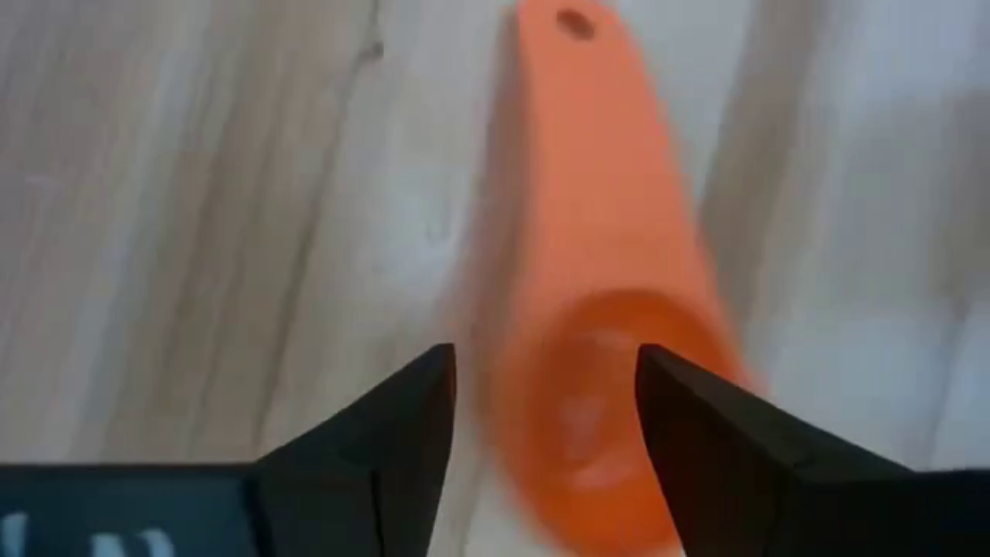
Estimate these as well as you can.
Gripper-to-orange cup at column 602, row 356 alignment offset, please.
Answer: 0.012 m to the right; 0.000 m up
